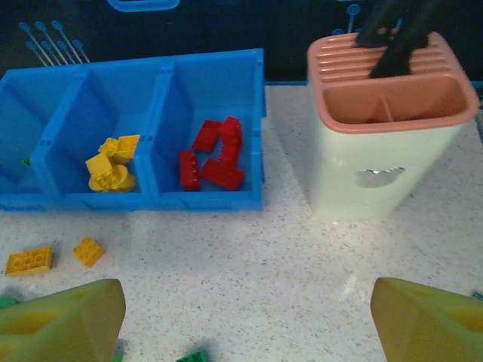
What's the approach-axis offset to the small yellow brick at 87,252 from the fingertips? Something like 26.5 centimetres.
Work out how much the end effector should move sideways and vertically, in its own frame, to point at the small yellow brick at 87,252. The gripper should go 22.5 centimetres to the left and 20.2 centimetres down.
